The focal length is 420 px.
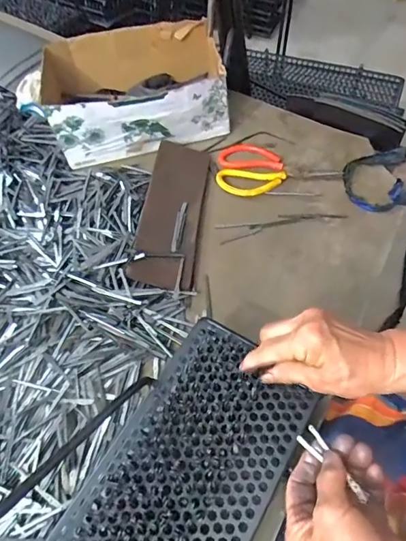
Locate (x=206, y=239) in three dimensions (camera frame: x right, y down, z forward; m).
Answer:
(0.004, -0.045, 0.605)

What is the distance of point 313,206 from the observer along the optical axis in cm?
62.5

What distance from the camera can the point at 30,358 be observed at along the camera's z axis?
513mm

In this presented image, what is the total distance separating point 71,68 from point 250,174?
37.2 cm

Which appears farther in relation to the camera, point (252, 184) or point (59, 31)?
point (59, 31)

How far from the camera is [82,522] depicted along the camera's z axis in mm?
355

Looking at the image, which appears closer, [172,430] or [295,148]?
[172,430]

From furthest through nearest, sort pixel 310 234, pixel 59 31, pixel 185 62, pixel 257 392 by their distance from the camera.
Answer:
pixel 59 31 → pixel 185 62 → pixel 310 234 → pixel 257 392

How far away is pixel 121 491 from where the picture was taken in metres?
0.367

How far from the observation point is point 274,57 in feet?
3.276

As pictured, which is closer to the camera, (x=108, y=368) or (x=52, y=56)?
(x=108, y=368)

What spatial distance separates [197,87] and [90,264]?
1.001ft

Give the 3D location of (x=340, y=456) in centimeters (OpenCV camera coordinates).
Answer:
(11.0, 15.0, 33.7)

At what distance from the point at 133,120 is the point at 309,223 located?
1.022 feet

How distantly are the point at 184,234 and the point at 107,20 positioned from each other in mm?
841

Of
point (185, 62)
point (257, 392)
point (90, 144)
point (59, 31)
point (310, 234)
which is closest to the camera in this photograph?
point (257, 392)

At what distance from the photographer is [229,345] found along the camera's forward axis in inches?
16.99

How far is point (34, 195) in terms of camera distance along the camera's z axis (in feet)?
2.190

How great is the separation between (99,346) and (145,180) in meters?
0.287

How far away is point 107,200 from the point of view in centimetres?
62.8

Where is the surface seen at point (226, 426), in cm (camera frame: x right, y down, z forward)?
(2.2, 14.6, 39.4)

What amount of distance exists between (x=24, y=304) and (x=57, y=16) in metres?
0.805

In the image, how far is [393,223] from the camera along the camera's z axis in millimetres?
591
